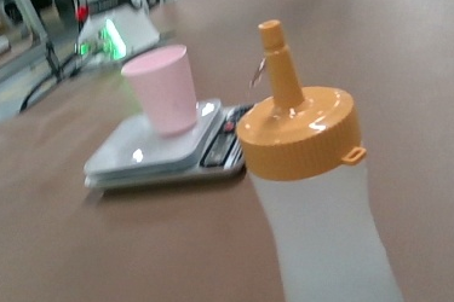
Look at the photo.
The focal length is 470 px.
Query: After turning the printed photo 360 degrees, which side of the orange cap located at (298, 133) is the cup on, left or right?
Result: left
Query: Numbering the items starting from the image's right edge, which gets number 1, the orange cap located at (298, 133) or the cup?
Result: the orange cap
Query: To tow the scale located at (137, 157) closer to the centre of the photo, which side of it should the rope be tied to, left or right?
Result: right
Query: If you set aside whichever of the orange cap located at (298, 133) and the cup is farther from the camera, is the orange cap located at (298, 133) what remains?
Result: yes
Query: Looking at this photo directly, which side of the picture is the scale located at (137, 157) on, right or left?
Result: left
